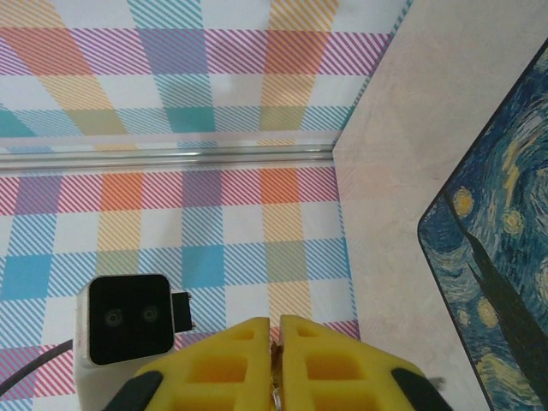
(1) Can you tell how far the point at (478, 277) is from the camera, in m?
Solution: 0.190m
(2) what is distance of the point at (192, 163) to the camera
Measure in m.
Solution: 0.770m
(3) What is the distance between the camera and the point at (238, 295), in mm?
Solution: 690mm
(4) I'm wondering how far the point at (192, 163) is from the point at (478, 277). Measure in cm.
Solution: 66.6cm
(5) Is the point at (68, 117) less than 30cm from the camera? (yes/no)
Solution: no
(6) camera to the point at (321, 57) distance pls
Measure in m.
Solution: 0.514m
